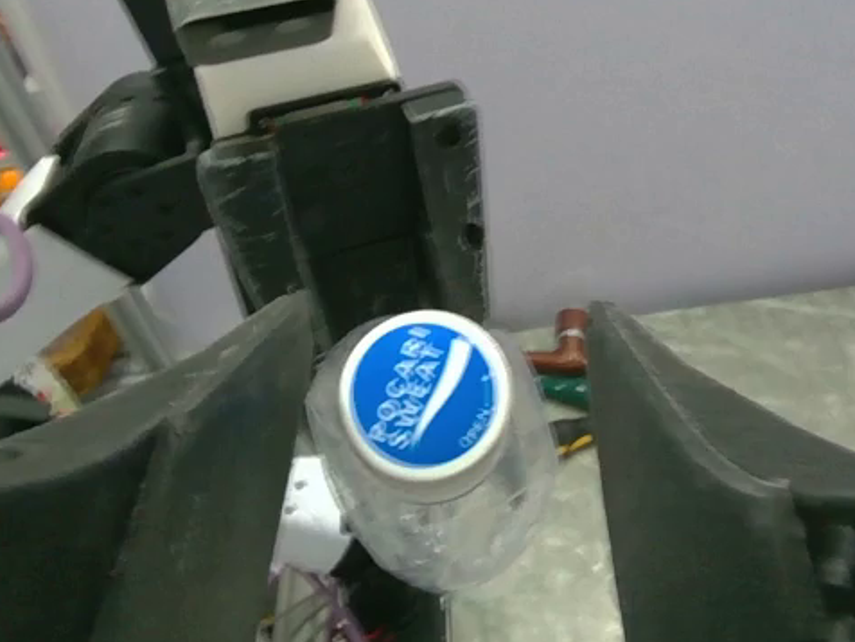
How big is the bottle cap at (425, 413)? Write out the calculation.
True span ≈ 3.1 cm
Opposite edges: (425, 312), (425, 499)
Apparent span = 499 - 312 = 187 px
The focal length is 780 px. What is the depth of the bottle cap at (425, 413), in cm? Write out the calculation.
Depth = focal length * true span / apparent span = 780 * 3.1 / 187 = 12.9 cm
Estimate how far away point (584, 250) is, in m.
0.790
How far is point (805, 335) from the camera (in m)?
0.771
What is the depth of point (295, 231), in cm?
23.6
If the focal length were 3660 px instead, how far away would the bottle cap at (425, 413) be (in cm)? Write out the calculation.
Depth = focal length * true span / apparent span = 3660 * 3.1 / 187 = 60.7 cm
